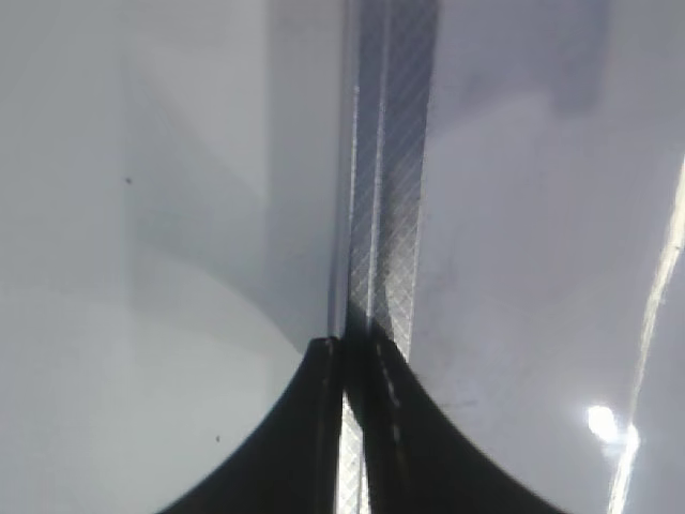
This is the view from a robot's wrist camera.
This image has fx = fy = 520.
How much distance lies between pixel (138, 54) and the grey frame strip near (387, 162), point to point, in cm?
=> Somewhere around 5.2 cm.
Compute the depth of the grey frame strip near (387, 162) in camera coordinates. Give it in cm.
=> Estimated at 10.5 cm.
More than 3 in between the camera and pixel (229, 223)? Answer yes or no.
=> yes
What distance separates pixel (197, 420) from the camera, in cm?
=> Looks like 12.5 cm.
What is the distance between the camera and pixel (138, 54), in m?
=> 0.100 m.
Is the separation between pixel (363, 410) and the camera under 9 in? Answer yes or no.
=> yes
